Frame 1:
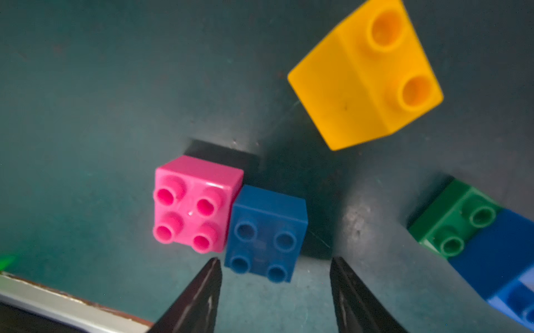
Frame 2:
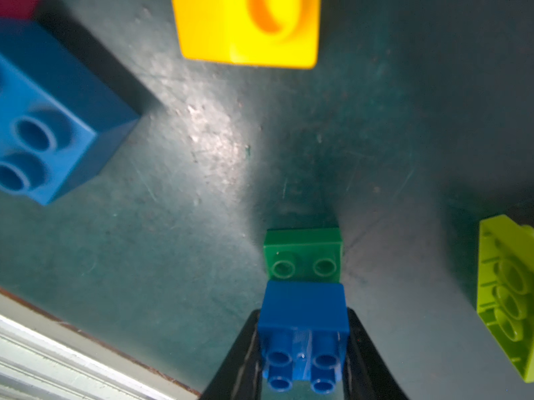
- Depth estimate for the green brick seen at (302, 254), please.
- 3.5 in
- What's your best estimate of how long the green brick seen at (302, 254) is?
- 1.2 in
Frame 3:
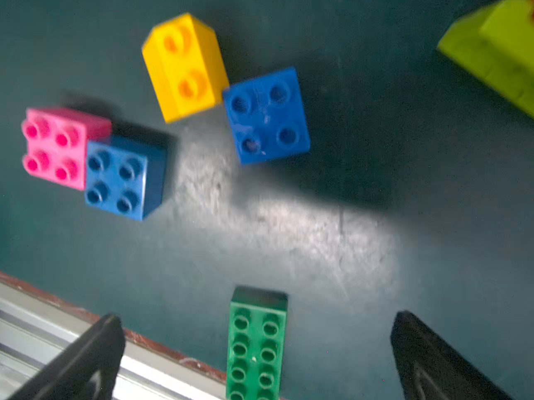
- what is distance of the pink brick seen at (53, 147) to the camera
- 5.4 in
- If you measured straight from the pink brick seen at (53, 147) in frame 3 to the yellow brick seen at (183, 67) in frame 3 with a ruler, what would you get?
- 3.2 in
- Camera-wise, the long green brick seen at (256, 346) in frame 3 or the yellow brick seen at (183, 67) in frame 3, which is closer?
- the yellow brick
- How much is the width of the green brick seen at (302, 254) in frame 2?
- 0.8 in
